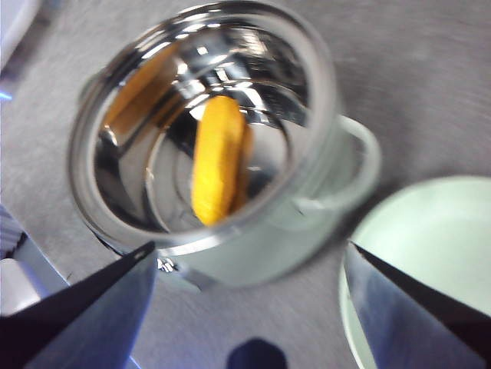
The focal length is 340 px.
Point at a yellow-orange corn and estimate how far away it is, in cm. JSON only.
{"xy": [215, 162], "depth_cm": 31.7}
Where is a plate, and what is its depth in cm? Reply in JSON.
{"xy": [429, 254], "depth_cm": 29.7}
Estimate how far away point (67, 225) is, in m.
0.468
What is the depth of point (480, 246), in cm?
28.6
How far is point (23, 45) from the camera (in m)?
0.740
